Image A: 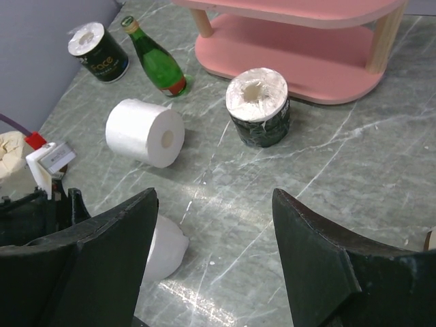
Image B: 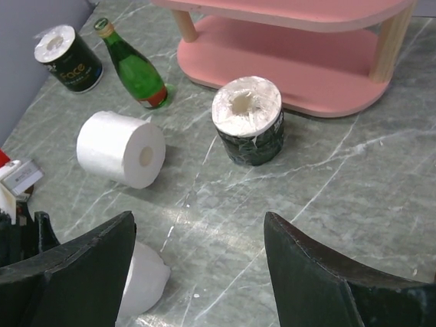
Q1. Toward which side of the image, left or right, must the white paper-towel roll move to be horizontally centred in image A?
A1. right

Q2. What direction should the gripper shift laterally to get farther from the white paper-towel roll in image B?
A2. right

